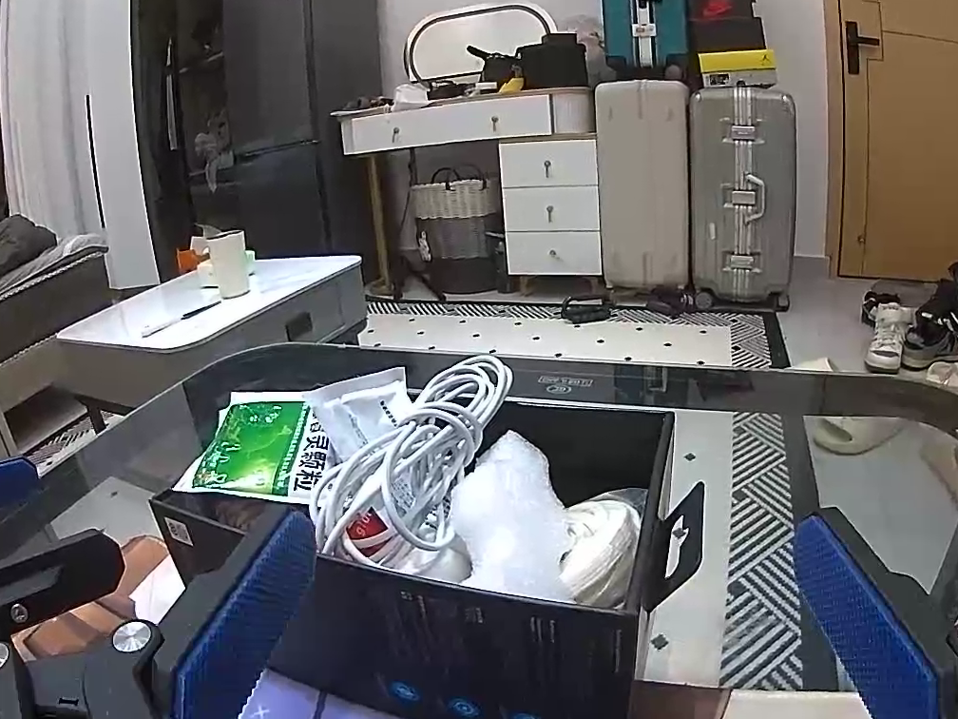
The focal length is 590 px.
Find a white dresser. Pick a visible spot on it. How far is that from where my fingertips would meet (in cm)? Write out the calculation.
Where the fingertips would meet: pixel (560, 511), depth ~ 12.9 cm
White dresser: pixel (551, 204), depth ~ 195.8 cm
Forward = object depth - fingertip depth = 195.8 - 12.9 = 182.9 cm
Right of the fingertips ~ -1.4 cm
Down from the fingertips ~ -53.2 cm
Straight-line distance = sqrt(forward**2 + right**2 + down**2) = sqrt(182.9**2 + (-1.4)**2 + (-53.2)**2) = 190.5 cm
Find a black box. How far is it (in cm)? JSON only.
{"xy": [519, 672], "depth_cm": 14.7}
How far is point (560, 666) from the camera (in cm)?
14.1
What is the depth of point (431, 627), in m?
0.150
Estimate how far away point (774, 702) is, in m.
0.171
